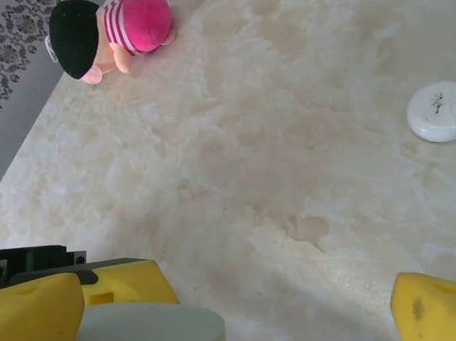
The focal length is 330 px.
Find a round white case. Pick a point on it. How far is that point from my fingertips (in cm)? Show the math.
Where the fingertips would meet: pixel (237, 290), depth ≈ 9.3 cm
Round white case: pixel (442, 110), depth ≈ 25.1 cm
Forward = object depth - fingertip depth = 25.1 - 9.3 = 15.8 cm
Right of the fingertips ≈ 15.7 cm
Down from the fingertips ≈ -7.6 cm
Distance = √(forward² + right² + down²) = √(15.8² + 15.7² + (-7.6)²) = 23.5 cm
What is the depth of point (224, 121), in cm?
37.5
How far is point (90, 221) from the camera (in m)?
0.42
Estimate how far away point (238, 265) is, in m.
0.31
